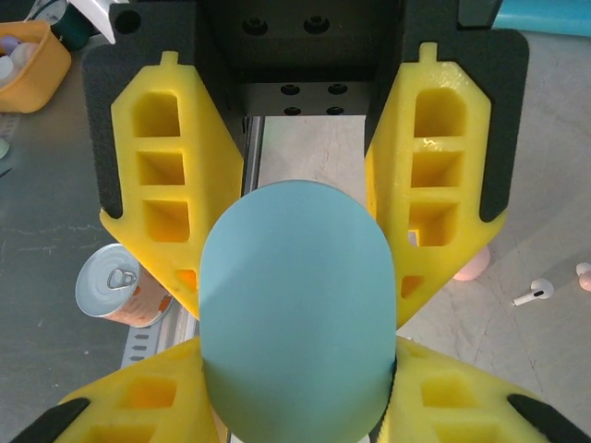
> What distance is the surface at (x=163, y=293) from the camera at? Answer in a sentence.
The image puts the surface at (x=163, y=293) at a depth of 381 mm.
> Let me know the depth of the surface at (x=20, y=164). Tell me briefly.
The surface at (x=20, y=164) is at a depth of 582 mm.
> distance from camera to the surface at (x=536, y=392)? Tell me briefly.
The depth of the surface at (x=536, y=392) is 279 mm.
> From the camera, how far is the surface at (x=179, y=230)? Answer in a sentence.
In camera coordinates, the surface at (x=179, y=230) has a depth of 91 mm.
